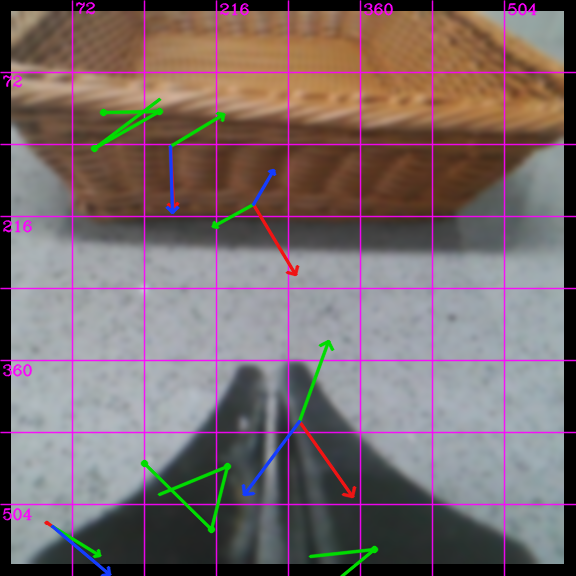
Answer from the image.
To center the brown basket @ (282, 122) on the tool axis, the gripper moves 1 centimetre right and 5 centimetres up.
